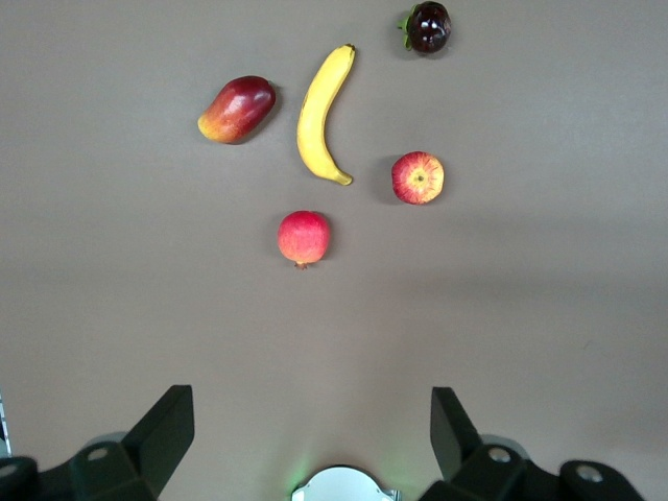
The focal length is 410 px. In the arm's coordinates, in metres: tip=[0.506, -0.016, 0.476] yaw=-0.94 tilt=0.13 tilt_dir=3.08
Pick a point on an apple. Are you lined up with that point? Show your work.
Apple: at (418, 176)
Going straight down, the gripper lands at: (356, 236)
Error right in the image ≈ 0.087 m
Error up in the image ≈ 0.091 m
Image right, in the arm's axes = (cos(yaw), sin(yaw)) = (cos(-0.94), sin(-0.94)) = (0.590, -0.808)
Image up, in the arm's axes = (-sin(yaw), cos(yaw)) = (0.808, 0.590)
Move = error right × image right + error up × image up = 0.087 × (0.590, -0.808) + 0.091 × (0.808, 0.590) = (0.125, -0.017) m
New position = tip + move = (0.506, -0.016) + (0.125, -0.017) = (0.631, -0.033) m
Length of the move = √(0.125² + (-0.017)²) = 0.126 m
Lined up (within 0.02 m)? 0.126 ≥ 0.02, so no
